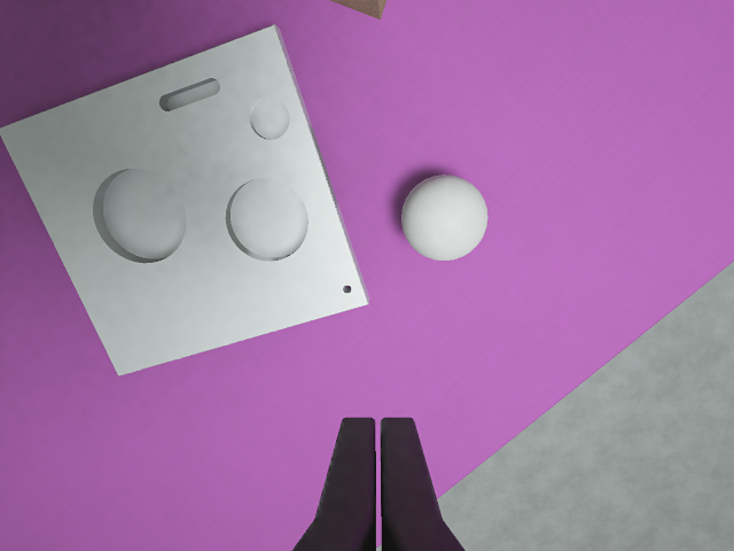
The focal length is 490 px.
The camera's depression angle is 74°.
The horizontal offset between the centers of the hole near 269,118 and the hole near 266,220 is 5 centimetres.
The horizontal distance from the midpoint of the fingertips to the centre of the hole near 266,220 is 7 centimetres.
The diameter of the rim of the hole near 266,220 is 4 centimetres.
